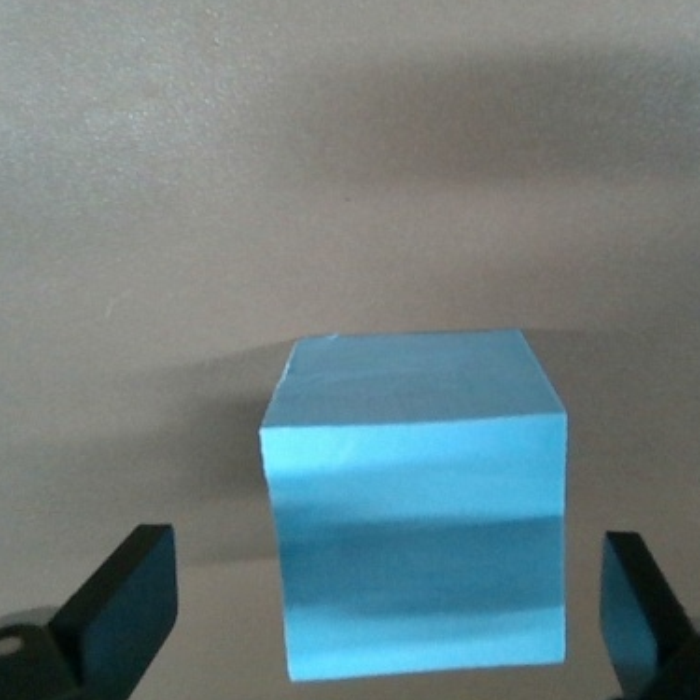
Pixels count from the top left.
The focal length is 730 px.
[request] where's the blue block at (415, 448) from the tool tip, lateral vertical and depth
Use inches. Reply in plain English.
[reply] Estimate: 0.3 inches to the right, 1.4 inches up and 0.8 inches back.
